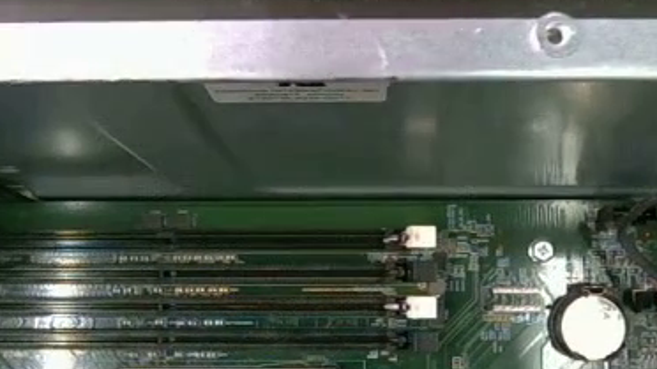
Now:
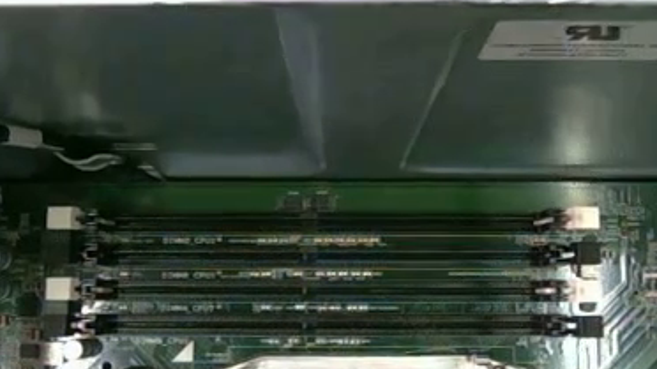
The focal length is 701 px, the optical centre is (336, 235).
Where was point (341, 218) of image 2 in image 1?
[200, 236]
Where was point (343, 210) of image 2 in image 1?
[202, 229]
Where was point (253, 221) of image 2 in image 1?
[114, 240]
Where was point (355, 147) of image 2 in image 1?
[185, 172]
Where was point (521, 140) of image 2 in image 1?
[340, 165]
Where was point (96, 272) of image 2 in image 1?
out of view
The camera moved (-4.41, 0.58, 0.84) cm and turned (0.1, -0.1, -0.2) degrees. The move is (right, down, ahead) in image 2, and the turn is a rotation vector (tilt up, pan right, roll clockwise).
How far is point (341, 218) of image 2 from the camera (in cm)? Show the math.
Same point in image 1: (200, 236)
Lens distortion: small
With the camera's turn undone = (200, 236) rotated by (-0.1, 0.1, 0.2) degrees = (201, 237)
Disparity in x = 201 − 341 = -140 px
Pixels from centre = 201 − 336 = -135 px
Depth = (focal length × move right − pixels from centre × move ahead) / disparity = (701 × (-4.41) − (-135) × 0.84) / (-140) = (-3091.41 − (-113.4)) / (-140) = -2978.01 / (-140) = 21.3 cm
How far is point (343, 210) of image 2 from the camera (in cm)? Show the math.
Same point in image 1: (202, 229)
Lens distortion: small
With the camera's turn undone = (202, 229) rotated by (-0.1, 0.1, 0.2) degrees = (203, 230)
Disparity in x = 203 − 343 = -140 px
Pixels from centre = 203 − 336 = -133 px
Depth = (focal length × move right − pixels from centre × move ahead) / disparity = (701 × (-4.41) − (-133) × 0.84) / (-140) = (-3091.41 − (-111.72)) / (-140) = -2979.69 / (-140) = 21.3 cm
